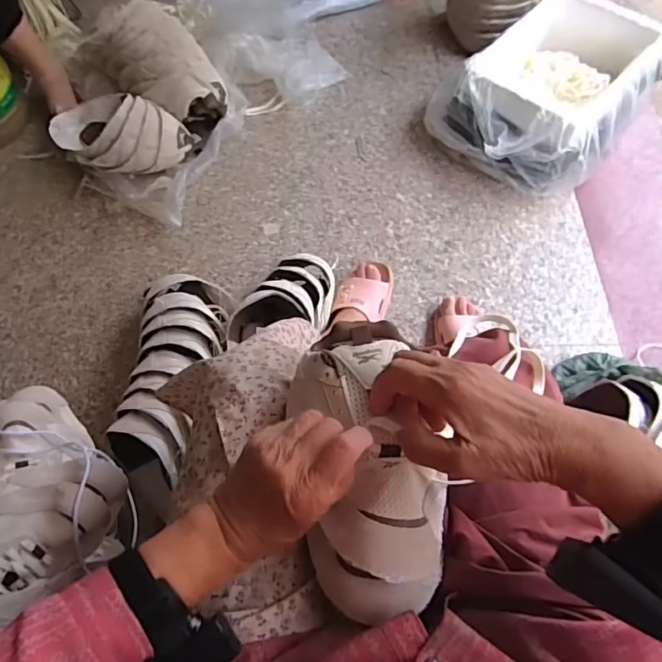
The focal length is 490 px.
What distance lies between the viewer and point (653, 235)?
1056 mm

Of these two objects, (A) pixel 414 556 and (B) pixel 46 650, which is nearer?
(B) pixel 46 650

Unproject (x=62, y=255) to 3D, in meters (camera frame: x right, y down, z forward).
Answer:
(-0.556, -0.156, 0.966)

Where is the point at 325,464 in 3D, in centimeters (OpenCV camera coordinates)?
(-0.5, 8.6, 31.0)

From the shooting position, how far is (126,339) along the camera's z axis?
0.894 meters

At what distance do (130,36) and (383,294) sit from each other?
2.657 feet

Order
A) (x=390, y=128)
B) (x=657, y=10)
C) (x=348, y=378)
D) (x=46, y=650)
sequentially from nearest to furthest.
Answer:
(x=46, y=650) < (x=348, y=378) < (x=390, y=128) < (x=657, y=10)

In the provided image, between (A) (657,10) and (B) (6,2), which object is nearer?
(B) (6,2)

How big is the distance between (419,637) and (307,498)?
11.6 centimetres

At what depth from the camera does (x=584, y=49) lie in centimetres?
113.1

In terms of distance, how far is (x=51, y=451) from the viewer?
59.1 cm

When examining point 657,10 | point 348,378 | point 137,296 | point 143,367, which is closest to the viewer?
point 348,378

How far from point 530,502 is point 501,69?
3.205ft

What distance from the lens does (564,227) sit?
106.3cm

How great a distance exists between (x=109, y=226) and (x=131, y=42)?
1.357 ft

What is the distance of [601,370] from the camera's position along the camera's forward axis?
867mm

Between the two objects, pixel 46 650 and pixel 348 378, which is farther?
pixel 348 378

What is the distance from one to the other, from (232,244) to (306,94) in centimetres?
43.6

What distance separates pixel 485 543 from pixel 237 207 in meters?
0.864

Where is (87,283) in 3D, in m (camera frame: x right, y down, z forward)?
(-0.491, -0.094, 0.944)

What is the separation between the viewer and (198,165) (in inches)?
41.00

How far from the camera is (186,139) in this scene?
1.050m

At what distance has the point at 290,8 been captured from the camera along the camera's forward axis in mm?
1318
